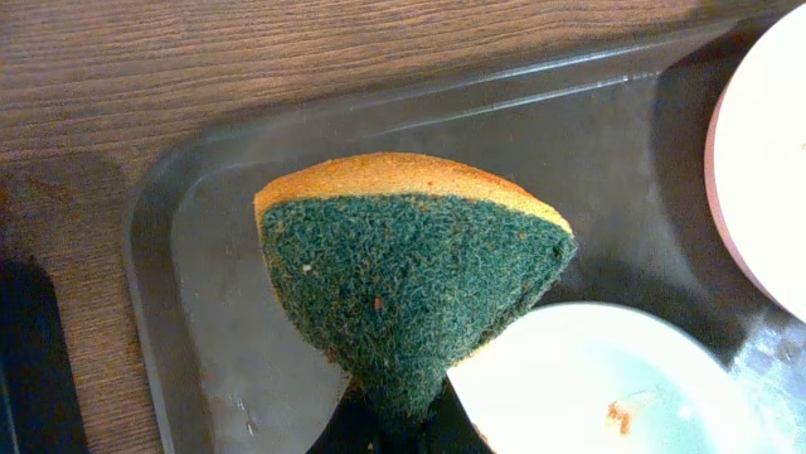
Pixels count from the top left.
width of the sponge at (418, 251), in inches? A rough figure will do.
2 in

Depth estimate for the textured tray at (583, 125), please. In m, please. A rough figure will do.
0.22 m

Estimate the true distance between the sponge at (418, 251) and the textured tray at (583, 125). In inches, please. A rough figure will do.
7 in

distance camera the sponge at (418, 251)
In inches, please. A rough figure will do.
3 in

